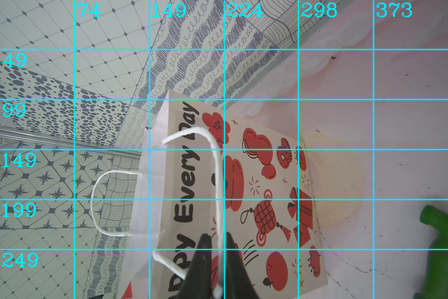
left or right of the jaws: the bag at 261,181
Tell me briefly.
I'd say right.
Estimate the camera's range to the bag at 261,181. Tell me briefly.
Estimated at 20.9 cm.
